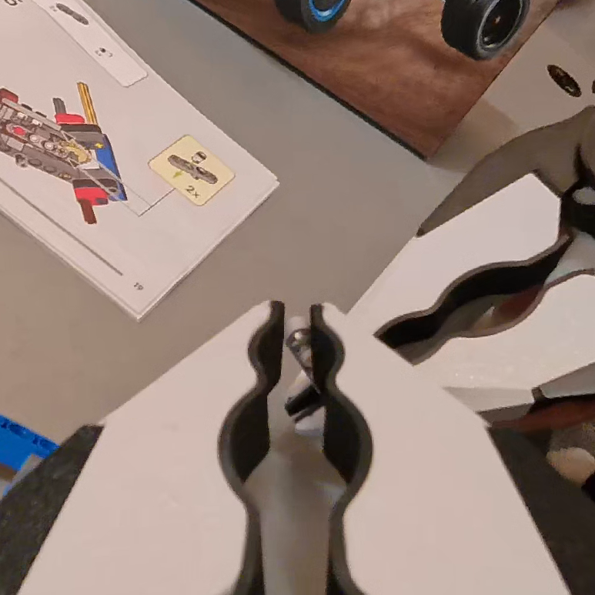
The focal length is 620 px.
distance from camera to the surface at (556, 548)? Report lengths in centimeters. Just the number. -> 7.3
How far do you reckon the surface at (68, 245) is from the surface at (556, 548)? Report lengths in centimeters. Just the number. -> 18.0
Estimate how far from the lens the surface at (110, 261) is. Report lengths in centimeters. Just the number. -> 21.3
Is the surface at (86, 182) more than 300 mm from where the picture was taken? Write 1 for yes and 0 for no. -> 0
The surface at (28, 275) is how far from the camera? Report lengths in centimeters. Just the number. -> 19.7
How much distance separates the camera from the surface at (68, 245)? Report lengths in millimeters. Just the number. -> 209
